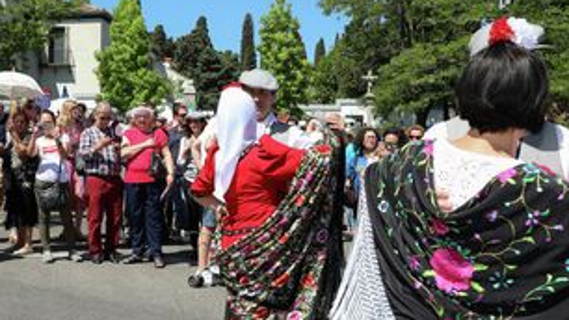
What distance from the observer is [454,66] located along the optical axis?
92.5ft

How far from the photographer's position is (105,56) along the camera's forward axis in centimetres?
6448

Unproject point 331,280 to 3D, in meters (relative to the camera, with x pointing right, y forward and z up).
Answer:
(0.26, 4.24, -0.67)

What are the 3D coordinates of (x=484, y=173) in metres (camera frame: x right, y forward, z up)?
(0.59, 2.27, -0.04)

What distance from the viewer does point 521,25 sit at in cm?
270

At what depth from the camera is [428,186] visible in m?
2.37

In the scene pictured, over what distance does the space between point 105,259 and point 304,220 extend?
6.82m

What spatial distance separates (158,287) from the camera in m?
8.55

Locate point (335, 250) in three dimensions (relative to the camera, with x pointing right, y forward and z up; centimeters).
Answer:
(29, 428, -51)

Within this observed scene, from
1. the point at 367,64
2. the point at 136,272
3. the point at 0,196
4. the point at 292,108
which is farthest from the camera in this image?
the point at 292,108

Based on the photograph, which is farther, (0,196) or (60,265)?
(0,196)

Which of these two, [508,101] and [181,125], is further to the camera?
[181,125]

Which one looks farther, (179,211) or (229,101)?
(179,211)

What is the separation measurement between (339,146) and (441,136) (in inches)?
58.8

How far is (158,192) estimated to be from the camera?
10.2 m

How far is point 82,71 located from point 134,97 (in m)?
9.11

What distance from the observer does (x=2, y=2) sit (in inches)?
1488

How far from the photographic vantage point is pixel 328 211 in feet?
13.9

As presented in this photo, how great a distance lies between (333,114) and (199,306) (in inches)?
152

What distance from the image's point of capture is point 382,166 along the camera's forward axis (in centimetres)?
260

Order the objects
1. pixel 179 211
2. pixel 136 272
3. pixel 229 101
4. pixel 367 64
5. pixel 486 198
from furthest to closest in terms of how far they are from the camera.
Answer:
pixel 367 64
pixel 179 211
pixel 136 272
pixel 229 101
pixel 486 198

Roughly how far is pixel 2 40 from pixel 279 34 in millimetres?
35788

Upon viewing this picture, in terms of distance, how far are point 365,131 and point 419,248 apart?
38.6 ft
